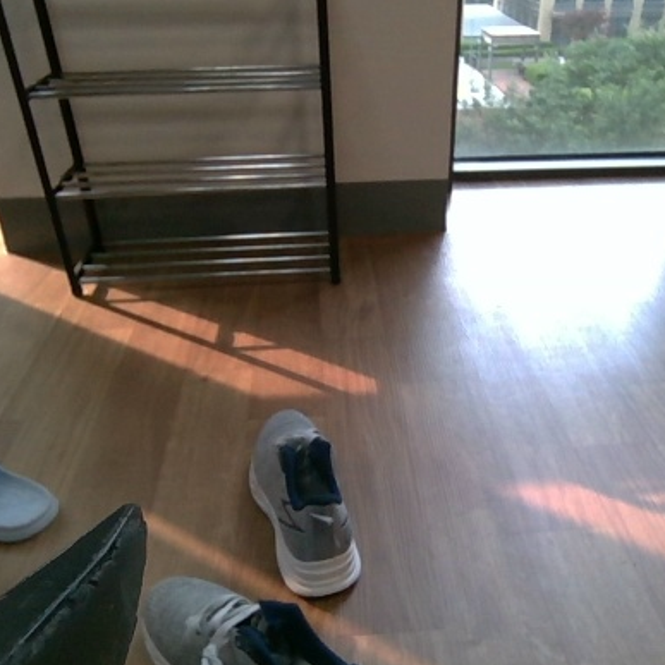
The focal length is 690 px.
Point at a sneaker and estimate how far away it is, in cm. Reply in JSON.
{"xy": [292, 480], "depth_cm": 66.3}
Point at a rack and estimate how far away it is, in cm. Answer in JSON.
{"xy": [86, 183], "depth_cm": 135.0}
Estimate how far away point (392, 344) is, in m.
1.109
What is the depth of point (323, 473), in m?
0.669
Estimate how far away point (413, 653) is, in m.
0.657
